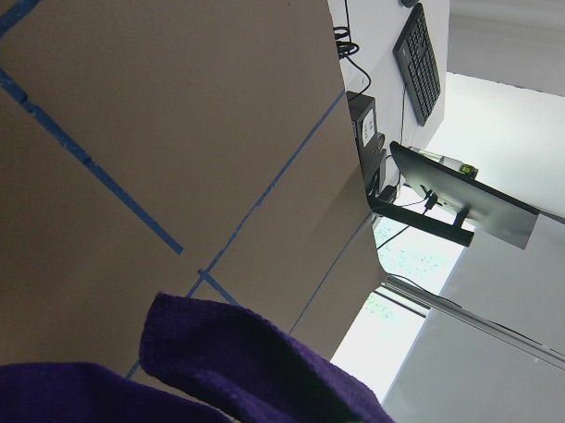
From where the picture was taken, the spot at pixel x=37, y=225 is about 39.1 centimetres away.
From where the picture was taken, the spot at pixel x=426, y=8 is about 115.9 centimetres away.
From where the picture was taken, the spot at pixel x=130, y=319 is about 53.6 centimetres away.
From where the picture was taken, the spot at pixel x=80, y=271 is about 44.9 centimetres away.
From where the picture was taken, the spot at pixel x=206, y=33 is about 46.6 centimetres away.
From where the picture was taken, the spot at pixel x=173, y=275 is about 57.0 centimetres away.
